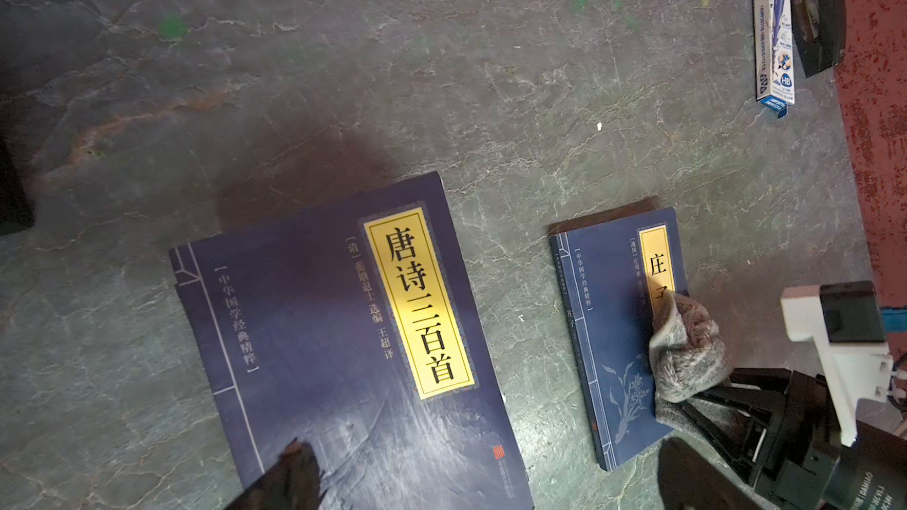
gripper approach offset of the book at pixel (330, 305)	0.08 m.
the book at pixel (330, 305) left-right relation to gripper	Left.
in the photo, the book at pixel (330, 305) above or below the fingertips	Above.
